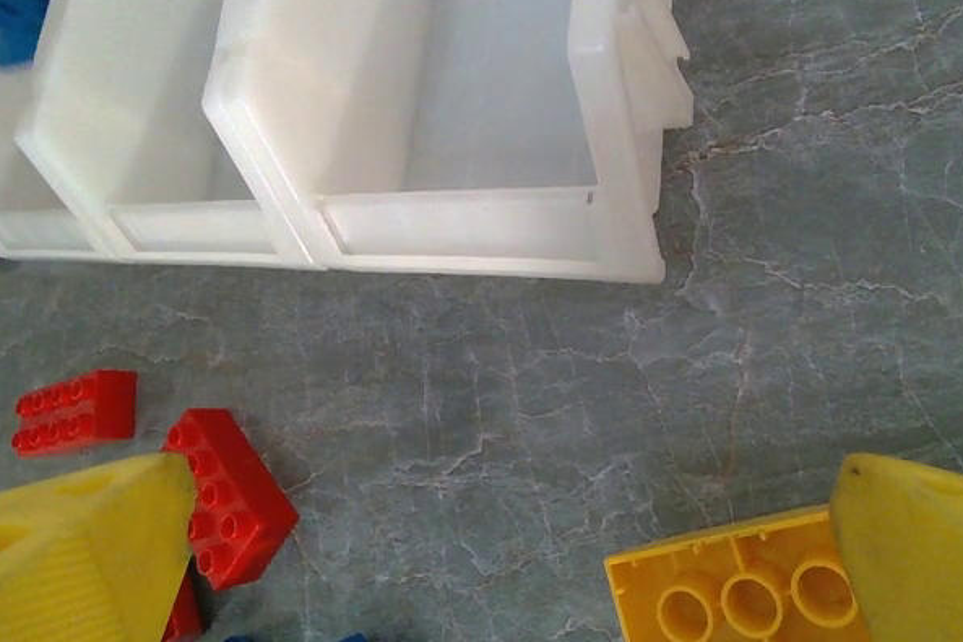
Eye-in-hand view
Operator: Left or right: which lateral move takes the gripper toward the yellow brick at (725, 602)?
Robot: right
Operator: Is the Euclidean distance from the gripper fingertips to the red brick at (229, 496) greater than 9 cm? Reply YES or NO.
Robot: YES
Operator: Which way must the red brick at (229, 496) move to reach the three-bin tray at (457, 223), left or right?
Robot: right
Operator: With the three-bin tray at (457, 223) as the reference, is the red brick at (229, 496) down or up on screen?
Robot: down
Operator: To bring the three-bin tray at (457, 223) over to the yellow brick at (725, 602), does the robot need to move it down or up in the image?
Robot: down
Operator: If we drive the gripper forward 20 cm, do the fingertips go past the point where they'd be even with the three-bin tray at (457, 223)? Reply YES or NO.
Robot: YES
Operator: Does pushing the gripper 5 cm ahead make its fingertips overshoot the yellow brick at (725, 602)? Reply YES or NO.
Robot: YES
